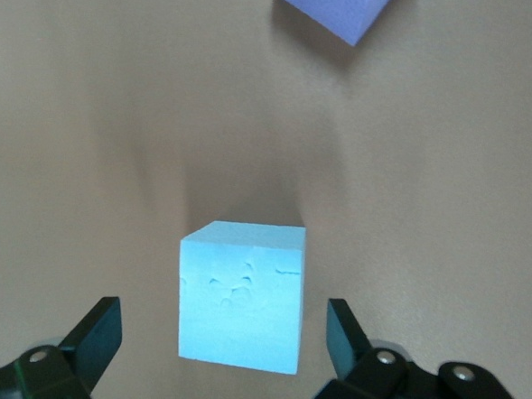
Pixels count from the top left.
What planar move lines the claw up with the light blue block near (x=241, y=268), no forward motion? I need it in metres. Reply in plain English. -> I'd say 0.008 m right and 0.023 m up.
Please tell me the depth of the light blue block near (x=241, y=268) as seen from the camera. I need it in metres. Reply in plain English. -> Somewhere near 0.167 m.
